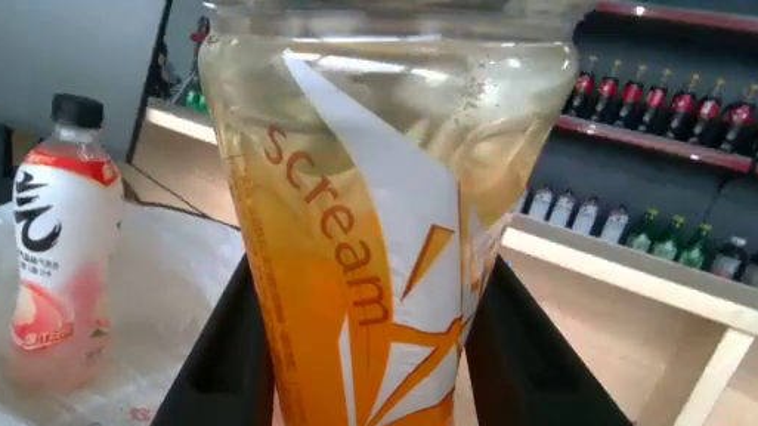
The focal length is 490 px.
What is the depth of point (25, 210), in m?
0.307
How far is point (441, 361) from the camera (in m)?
0.088
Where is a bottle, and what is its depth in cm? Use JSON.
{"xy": [67, 182], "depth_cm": 30.6}
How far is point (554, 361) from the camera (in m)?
0.086
